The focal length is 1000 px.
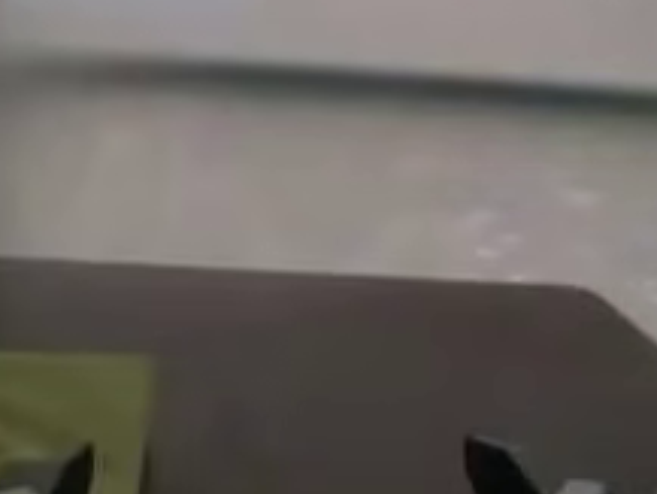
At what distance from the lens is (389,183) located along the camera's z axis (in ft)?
3.22

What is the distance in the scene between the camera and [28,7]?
925mm

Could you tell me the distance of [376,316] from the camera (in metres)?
0.75

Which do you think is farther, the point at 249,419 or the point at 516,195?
the point at 516,195

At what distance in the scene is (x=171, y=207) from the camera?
0.97 m

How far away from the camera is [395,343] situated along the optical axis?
0.69 metres

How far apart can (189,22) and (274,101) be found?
4.33 inches

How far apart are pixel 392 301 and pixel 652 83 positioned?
374mm

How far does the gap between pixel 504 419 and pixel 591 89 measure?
47.8 cm

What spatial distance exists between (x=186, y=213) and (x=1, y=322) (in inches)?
13.00

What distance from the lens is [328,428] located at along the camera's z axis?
554 mm

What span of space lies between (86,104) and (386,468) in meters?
0.56

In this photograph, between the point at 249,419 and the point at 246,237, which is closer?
the point at 249,419

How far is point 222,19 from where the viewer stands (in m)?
0.94

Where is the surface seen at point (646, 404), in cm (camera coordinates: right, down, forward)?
(19.2, 9.6, 63.0)

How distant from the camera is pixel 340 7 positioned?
0.94 metres

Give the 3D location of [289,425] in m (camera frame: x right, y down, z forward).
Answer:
(-0.023, 0.098, 0.553)

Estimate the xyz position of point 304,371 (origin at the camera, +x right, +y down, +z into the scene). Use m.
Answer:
(-0.017, 0.078, 0.635)

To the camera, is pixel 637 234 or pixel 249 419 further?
pixel 637 234

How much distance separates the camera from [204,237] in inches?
38.64

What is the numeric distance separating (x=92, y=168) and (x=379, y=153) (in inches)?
11.03
